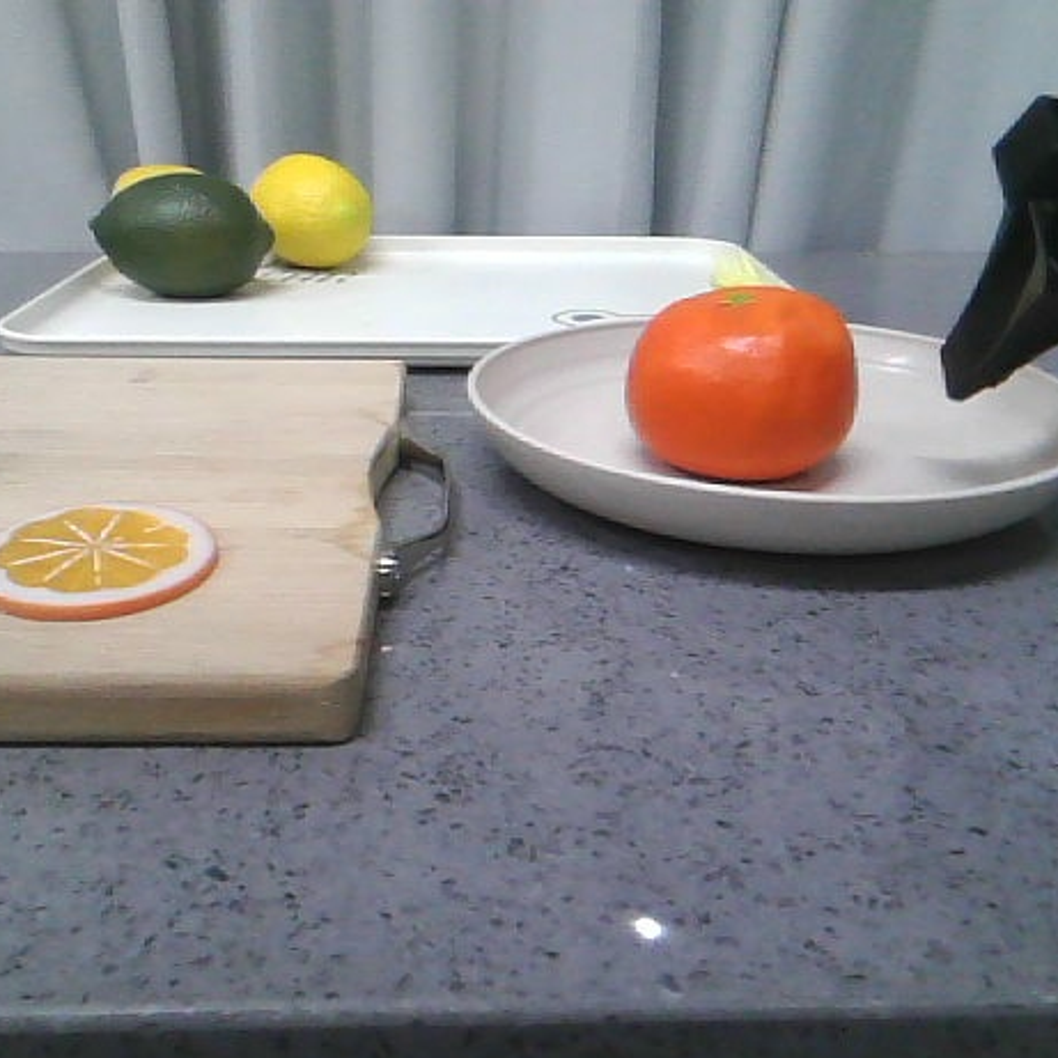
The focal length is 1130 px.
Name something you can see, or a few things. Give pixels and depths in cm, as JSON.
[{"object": "green lime", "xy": [175, 235], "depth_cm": 57.4}]
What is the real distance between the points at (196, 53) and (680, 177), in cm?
35.8
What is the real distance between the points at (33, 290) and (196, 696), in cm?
61.4
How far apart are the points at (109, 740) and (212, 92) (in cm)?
68.4
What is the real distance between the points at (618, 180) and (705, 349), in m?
0.45
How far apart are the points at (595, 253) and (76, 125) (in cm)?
34.4
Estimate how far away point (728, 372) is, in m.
0.33
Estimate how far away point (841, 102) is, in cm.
74.2
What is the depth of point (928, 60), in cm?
78.1
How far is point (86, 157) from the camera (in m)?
0.74
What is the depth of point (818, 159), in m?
0.75
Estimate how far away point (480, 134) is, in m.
0.81
